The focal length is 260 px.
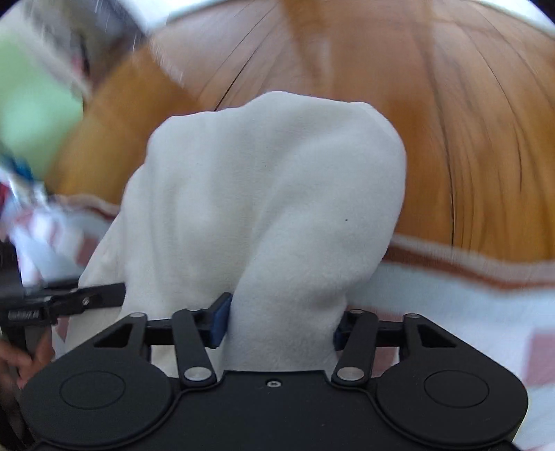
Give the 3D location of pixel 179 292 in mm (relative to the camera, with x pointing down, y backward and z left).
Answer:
(31, -155, 58)

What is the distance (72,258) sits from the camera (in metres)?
0.399

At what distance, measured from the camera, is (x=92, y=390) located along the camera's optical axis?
1.71 inches

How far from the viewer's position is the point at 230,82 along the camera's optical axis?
439mm

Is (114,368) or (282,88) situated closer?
(114,368)

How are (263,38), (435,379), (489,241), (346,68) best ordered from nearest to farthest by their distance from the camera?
(435,379) < (489,241) < (346,68) < (263,38)

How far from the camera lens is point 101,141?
565 millimetres

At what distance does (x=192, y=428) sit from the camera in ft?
0.132

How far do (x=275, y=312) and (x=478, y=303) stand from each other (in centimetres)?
20.0

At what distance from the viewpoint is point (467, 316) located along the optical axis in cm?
17.7

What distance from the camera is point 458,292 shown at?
18.8cm

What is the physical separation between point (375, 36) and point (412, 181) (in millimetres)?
393

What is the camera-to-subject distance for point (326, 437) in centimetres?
3.9

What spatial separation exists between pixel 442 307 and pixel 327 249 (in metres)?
0.158

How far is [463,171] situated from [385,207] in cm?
20.9

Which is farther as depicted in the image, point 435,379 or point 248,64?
point 248,64

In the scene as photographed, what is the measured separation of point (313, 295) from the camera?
0.107 m

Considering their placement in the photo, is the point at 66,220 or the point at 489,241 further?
the point at 66,220

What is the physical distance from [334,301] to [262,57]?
1.780 feet

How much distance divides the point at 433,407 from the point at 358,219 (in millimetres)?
86

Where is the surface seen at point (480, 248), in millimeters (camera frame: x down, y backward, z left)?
(4, -193, -202)

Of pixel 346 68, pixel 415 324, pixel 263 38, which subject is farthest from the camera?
pixel 263 38

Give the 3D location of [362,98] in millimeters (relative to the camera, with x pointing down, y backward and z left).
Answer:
(-208, -314, -130)
